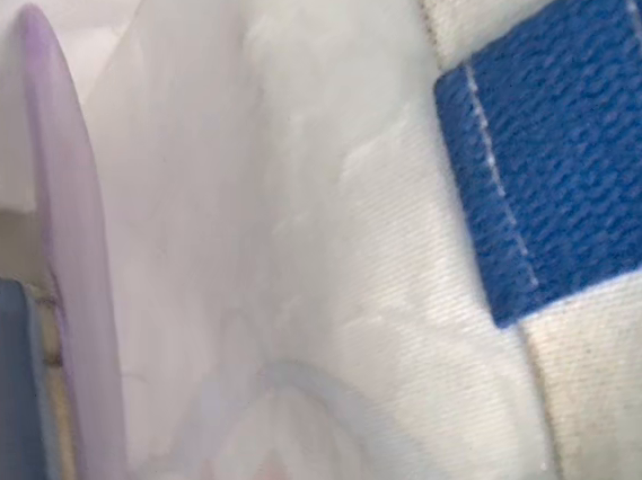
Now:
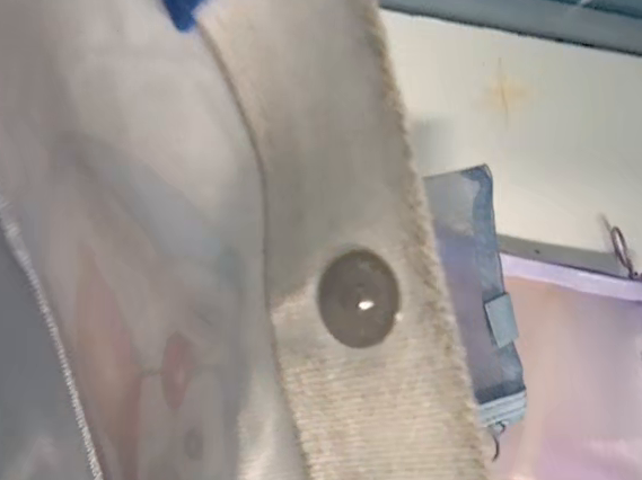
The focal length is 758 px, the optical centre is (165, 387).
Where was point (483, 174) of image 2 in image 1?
hidden
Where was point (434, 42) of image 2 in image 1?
hidden
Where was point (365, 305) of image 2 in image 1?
out of view
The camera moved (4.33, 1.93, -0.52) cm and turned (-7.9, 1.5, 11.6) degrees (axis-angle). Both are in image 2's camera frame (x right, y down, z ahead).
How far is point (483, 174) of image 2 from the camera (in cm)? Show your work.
In image 1: hidden, so can't triangulate
Depth by eye ≈ 37.2 cm
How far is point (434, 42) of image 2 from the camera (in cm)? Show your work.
In image 1: hidden, so can't triangulate
Depth by eye ≈ 41.3 cm
